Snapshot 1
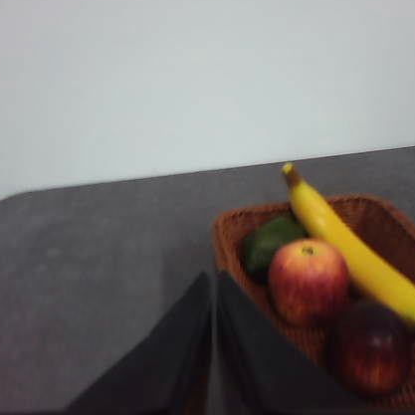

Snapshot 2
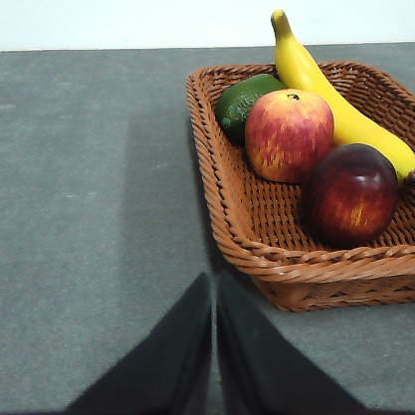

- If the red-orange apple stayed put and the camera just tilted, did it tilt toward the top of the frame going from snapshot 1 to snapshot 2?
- No
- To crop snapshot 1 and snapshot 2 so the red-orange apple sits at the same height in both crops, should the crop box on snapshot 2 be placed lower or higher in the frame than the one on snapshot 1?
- Higher
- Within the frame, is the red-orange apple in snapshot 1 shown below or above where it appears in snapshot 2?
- Below
